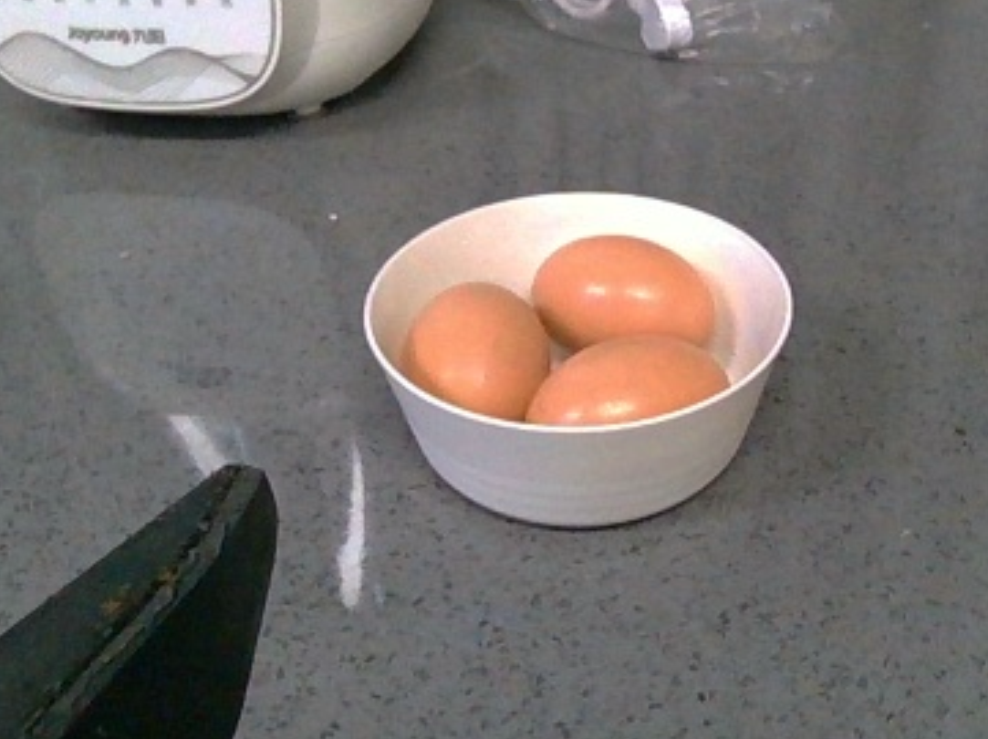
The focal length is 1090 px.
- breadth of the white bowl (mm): 109
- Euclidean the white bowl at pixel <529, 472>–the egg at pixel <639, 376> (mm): 37
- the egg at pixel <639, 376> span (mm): 48
